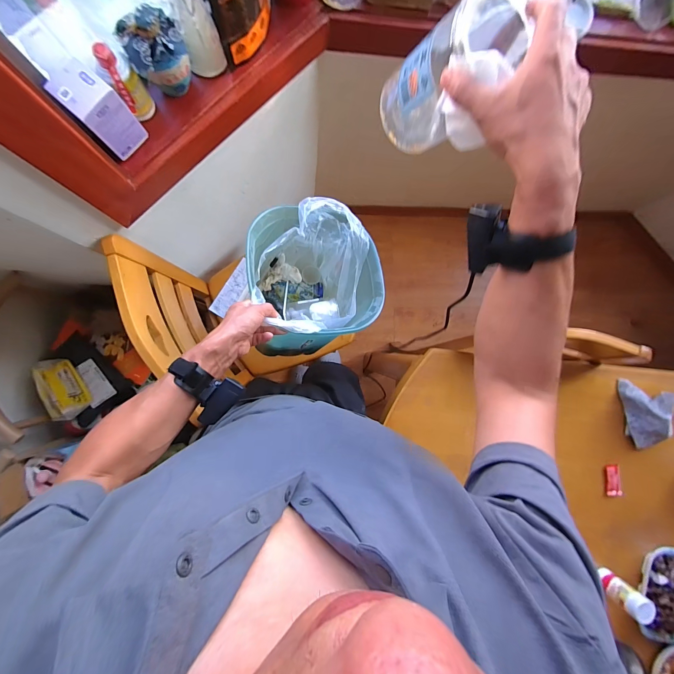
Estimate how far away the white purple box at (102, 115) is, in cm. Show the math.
Edge pixels: (55, 69), (140, 147)
Physical span: about 18.3 cm
Span in the image = sqrt((140 - 55)^2 + (147 - 69)^2) = 115 px
Focal length: about 320 px
Distance = focal length * physical span / span in the image = 320 * 18.3 / 115 = 50.9 cm
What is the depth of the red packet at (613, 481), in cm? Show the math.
Edge pixels: (610, 464), (614, 497)
Physical span: about 8.5 cm
Span in the image = sqrt((614 - 610)^2 + (497 - 464)^2) = 33 px
Distance = focal length * physical span / span in the image = 320 * 8.5 / 33 = 82.4 cm
